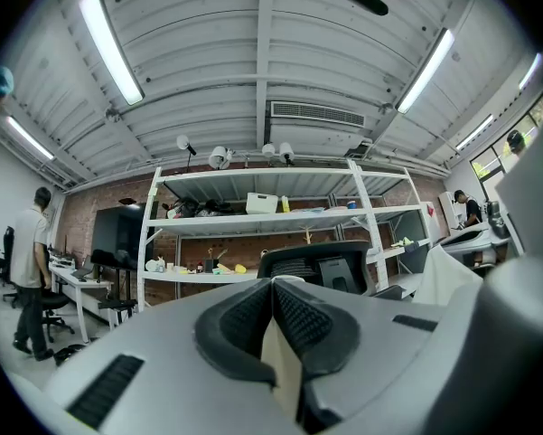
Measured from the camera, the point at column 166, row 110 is 1.189 meters away.
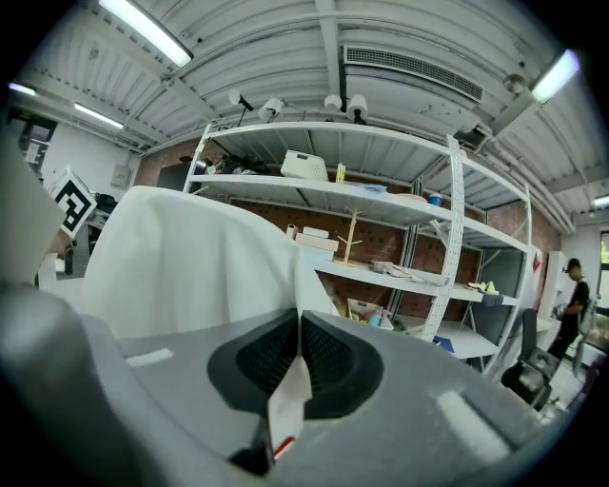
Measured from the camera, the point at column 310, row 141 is 0.938 meters away.
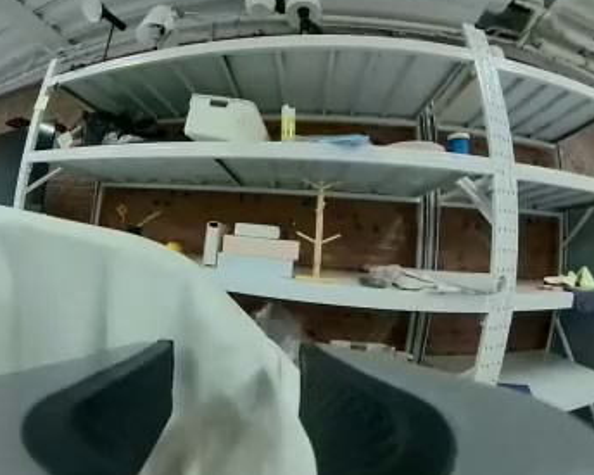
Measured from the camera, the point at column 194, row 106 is 0.782 meters away.
